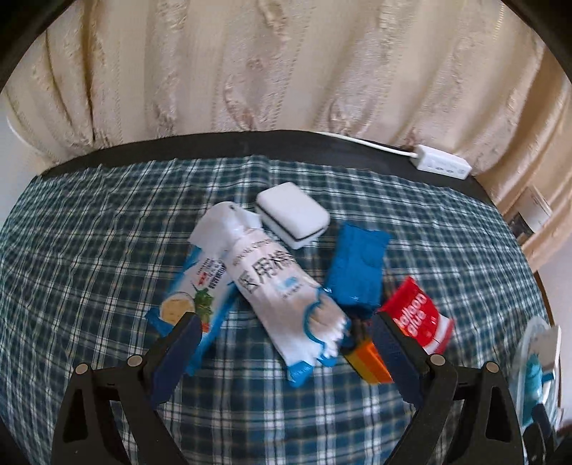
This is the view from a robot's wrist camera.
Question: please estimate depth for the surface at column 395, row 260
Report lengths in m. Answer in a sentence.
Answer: Looking through the camera, the surface at column 395, row 260 is about 0.218 metres away.

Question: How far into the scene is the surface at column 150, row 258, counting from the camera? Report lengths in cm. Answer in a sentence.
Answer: Seen from the camera, the surface at column 150, row 258 lies at a depth of 18.4 centimetres.

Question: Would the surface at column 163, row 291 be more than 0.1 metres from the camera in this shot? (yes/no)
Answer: Yes

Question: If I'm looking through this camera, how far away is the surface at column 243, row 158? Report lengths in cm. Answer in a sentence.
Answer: The depth of the surface at column 243, row 158 is 28.4 centimetres.

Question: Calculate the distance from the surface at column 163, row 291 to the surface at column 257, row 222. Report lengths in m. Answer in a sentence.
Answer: The distance from the surface at column 163, row 291 to the surface at column 257, row 222 is 0.104 metres.

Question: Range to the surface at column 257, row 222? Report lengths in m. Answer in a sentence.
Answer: The surface at column 257, row 222 sits 0.153 metres from the camera.

